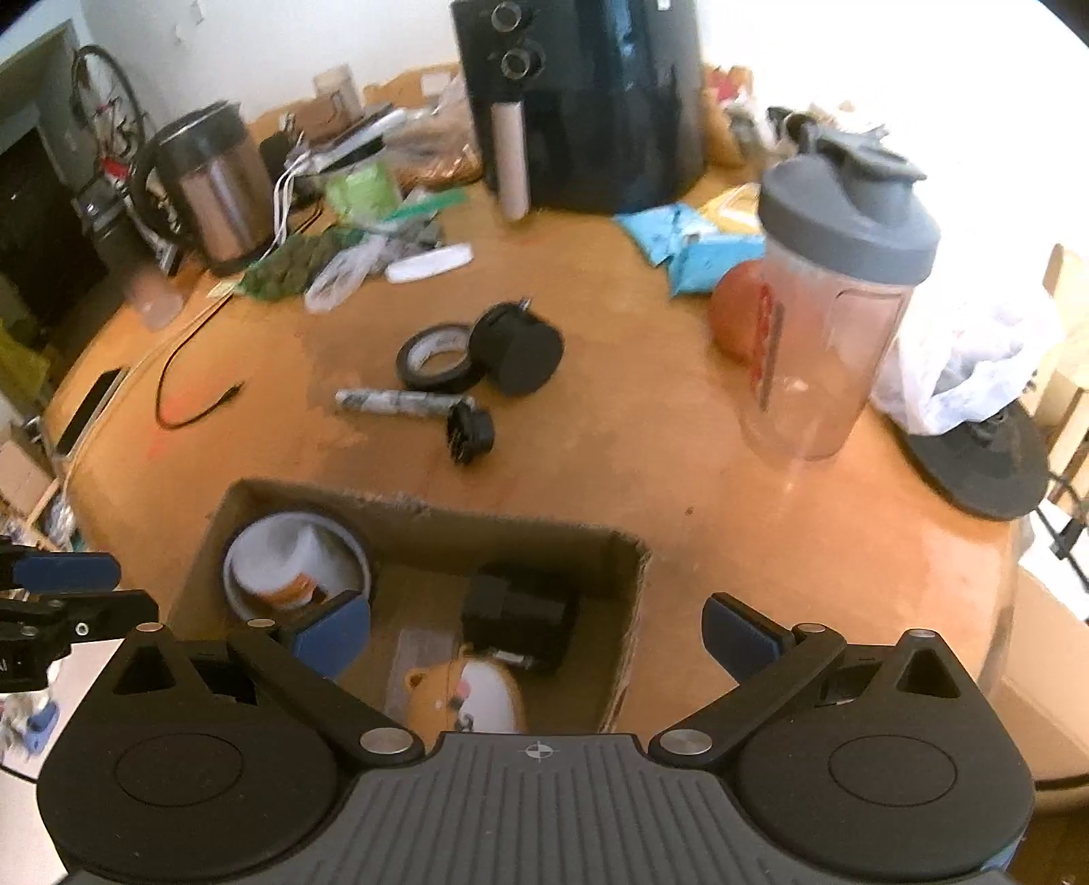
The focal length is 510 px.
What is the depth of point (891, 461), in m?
0.28
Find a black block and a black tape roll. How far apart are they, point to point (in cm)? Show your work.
Black block: at (521, 613), depth ≈ 22.5 cm
Black tape roll: at (436, 357), depth ≈ 41.0 cm
Gap in the image plane ≈ 17.7 cm
Depth gap = 41.0 - 22.5 = 18.5 cm
Total distance = sqrt(gap in the image plane^2 + depth gap^2) = sqrt(17.7^2 + 18.5^2) = 25.6 cm
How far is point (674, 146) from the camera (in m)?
0.46
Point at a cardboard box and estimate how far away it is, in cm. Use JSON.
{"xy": [516, 534], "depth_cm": 22.8}
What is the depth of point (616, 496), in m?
0.31
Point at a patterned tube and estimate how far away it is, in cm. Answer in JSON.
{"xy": [394, 401], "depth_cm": 36.8}
